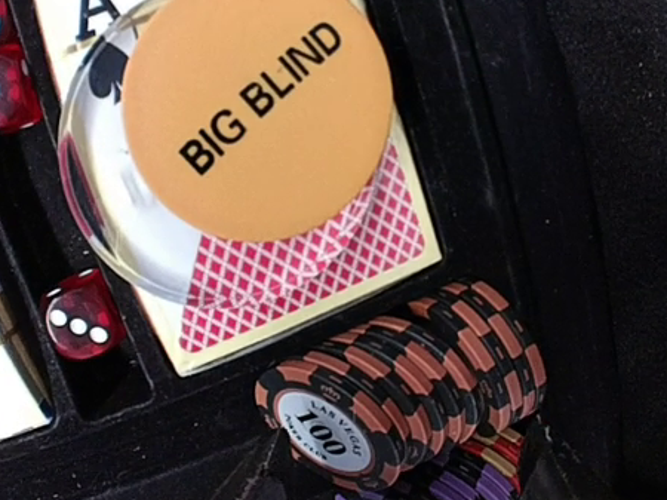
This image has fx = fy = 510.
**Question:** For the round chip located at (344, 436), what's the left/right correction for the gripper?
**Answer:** Estimate: 14 mm to the left.

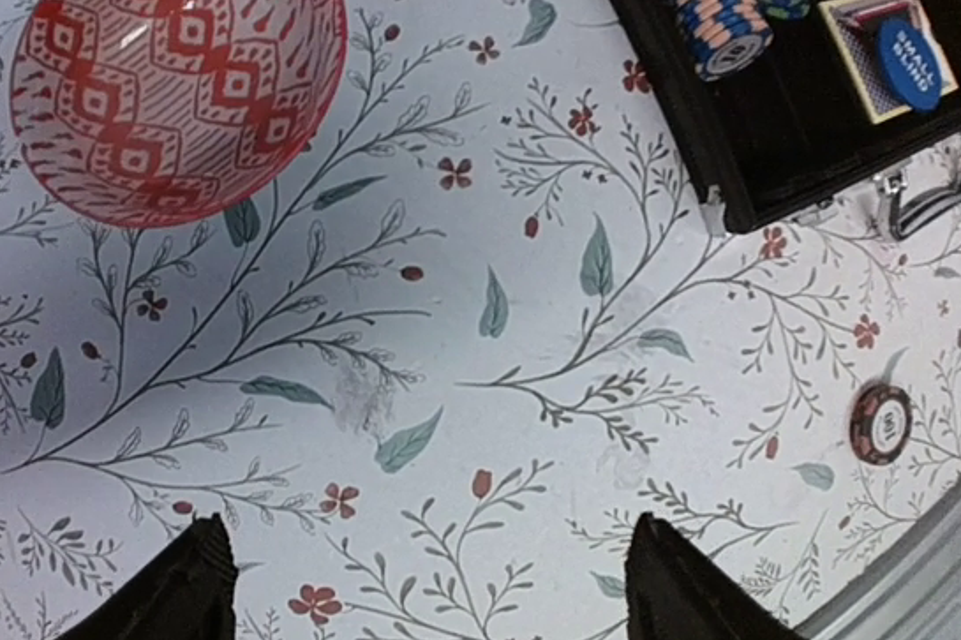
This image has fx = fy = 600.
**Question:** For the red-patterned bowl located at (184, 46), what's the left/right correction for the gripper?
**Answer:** Estimate: 98 mm to the left.

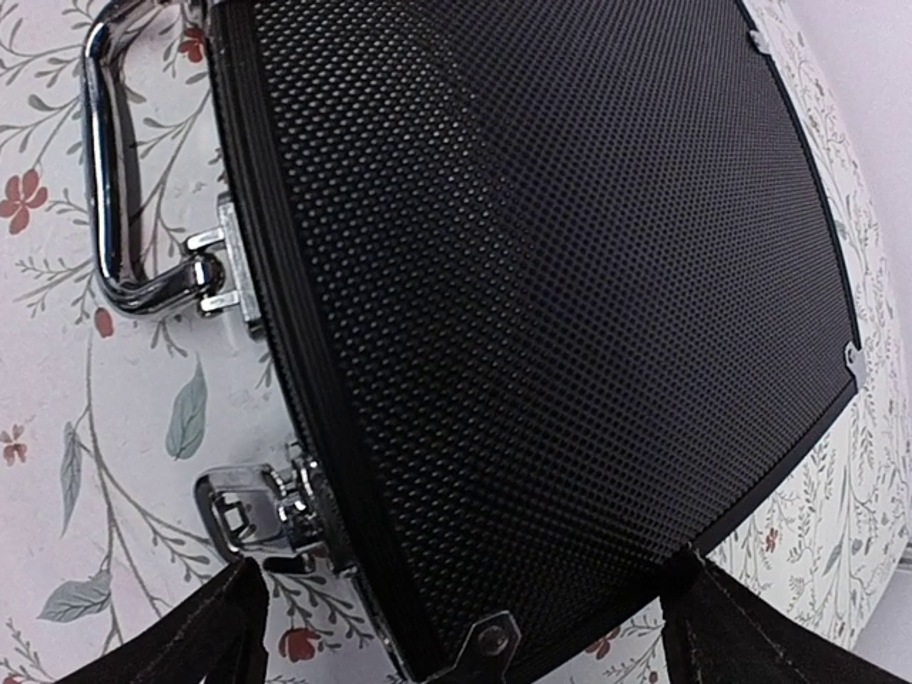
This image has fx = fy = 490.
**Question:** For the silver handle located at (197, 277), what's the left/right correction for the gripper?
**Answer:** Estimate: 59 mm to the left.

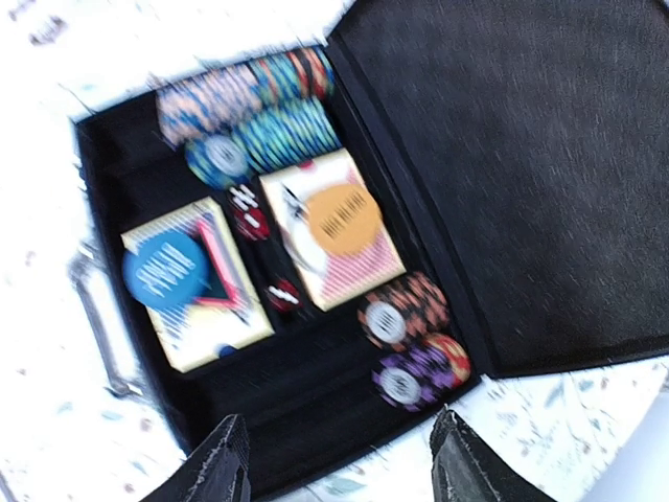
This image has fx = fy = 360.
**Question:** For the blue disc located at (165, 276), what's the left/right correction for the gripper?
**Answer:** Estimate: 100 mm to the left.

